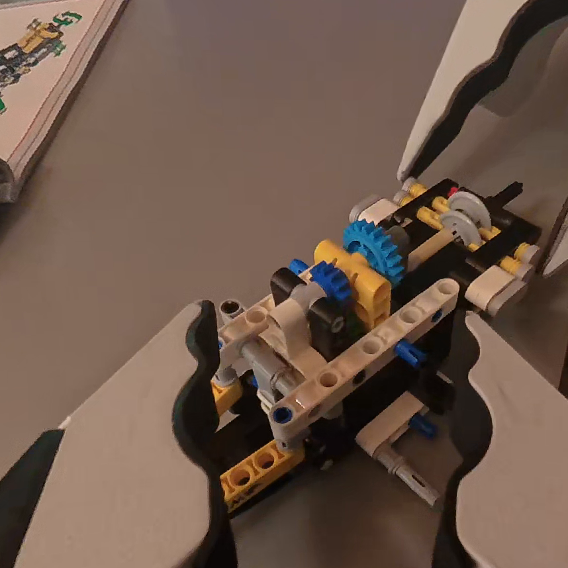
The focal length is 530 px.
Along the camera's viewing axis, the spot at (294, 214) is 25 cm out.
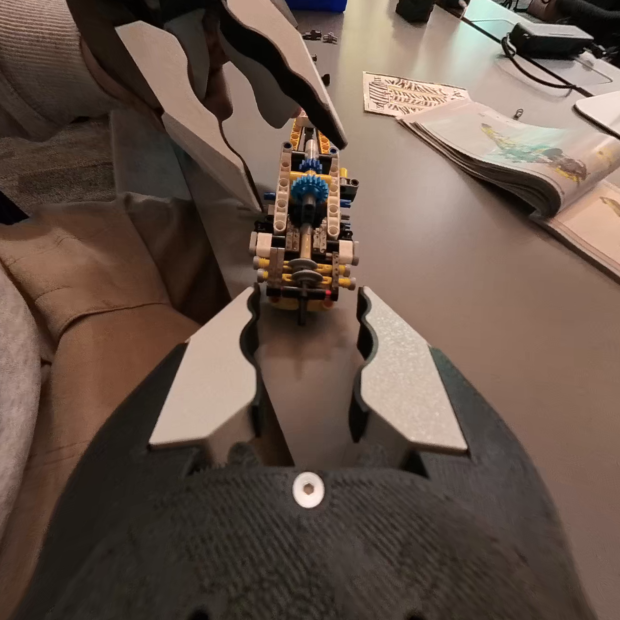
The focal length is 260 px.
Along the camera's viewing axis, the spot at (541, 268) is 21 cm out.
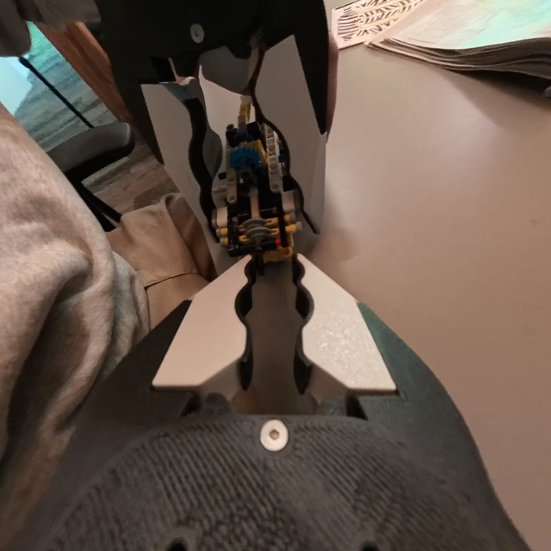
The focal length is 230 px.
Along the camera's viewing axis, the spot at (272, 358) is 15 cm out.
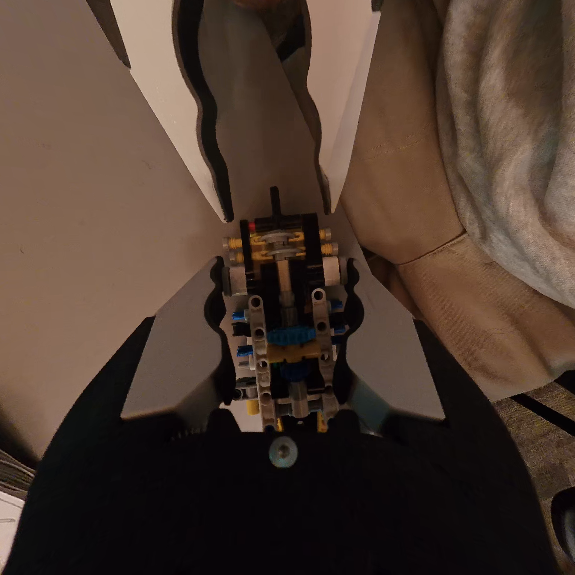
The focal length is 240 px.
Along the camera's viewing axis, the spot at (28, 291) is 16 cm out.
